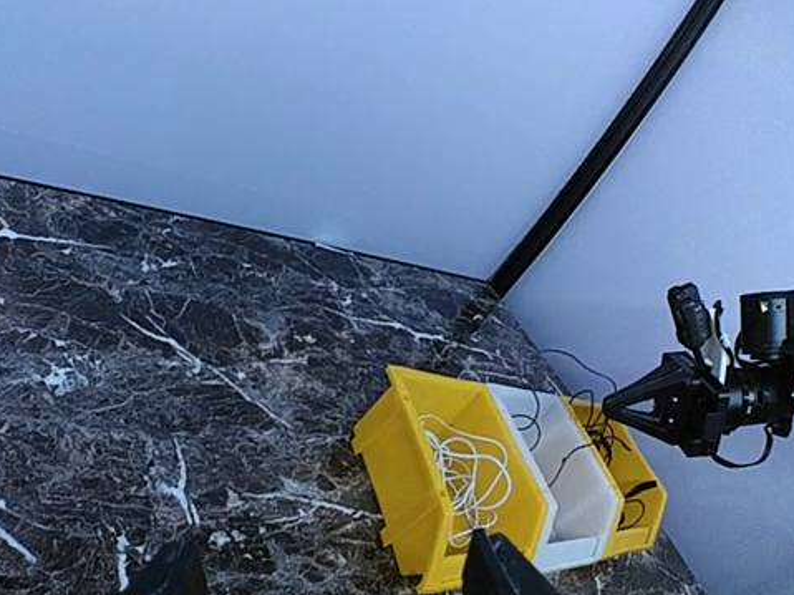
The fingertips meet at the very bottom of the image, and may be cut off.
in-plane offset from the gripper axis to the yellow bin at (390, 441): Right by 5.0 cm and down by 22.1 cm.
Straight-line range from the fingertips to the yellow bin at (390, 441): 36.3 cm.
